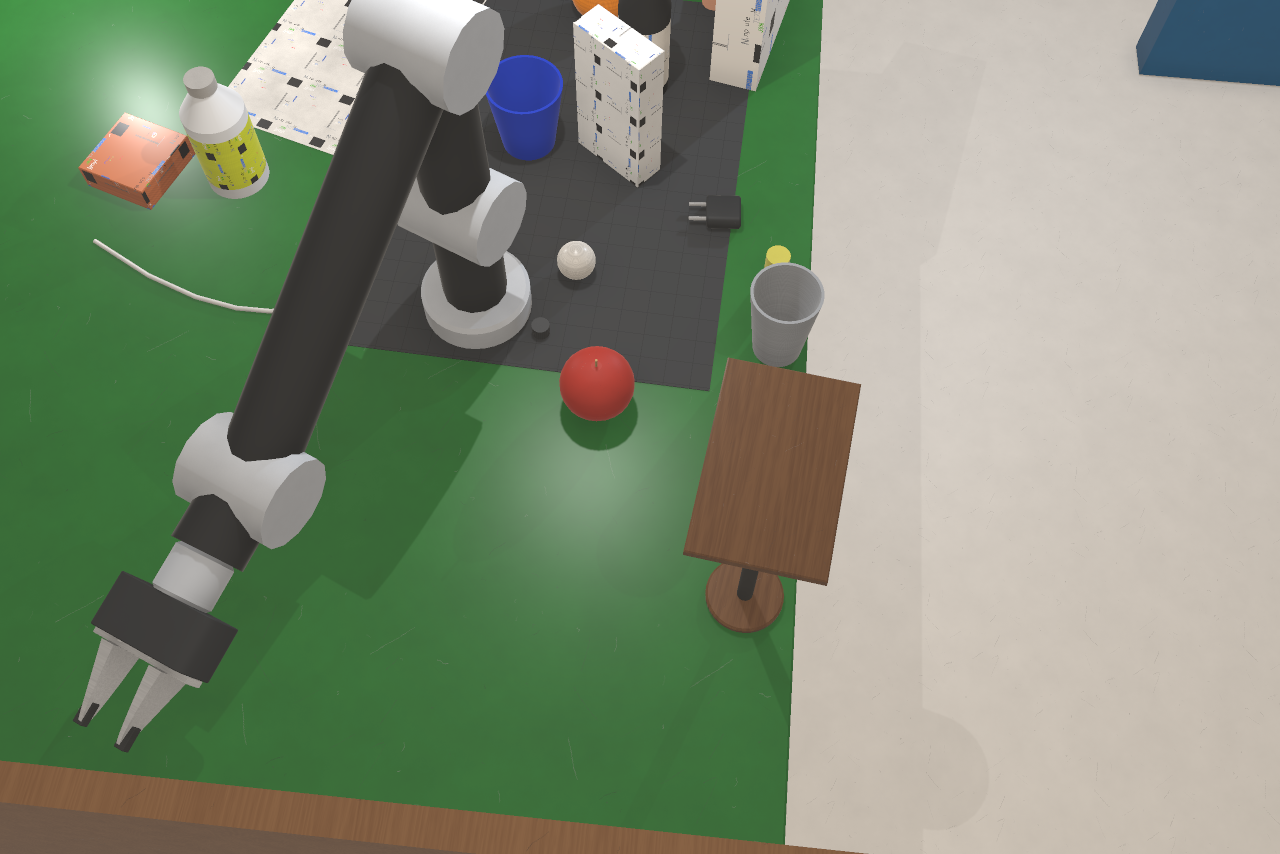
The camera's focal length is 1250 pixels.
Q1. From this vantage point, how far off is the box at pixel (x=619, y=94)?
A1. 4.1 ft

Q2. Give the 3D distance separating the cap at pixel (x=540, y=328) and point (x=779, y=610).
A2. 1.2 ft

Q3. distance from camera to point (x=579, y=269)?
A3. 4.2 ft

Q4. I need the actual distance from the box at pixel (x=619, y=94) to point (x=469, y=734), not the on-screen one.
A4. 2.1 ft

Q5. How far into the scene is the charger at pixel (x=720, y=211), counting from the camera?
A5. 4.4 ft

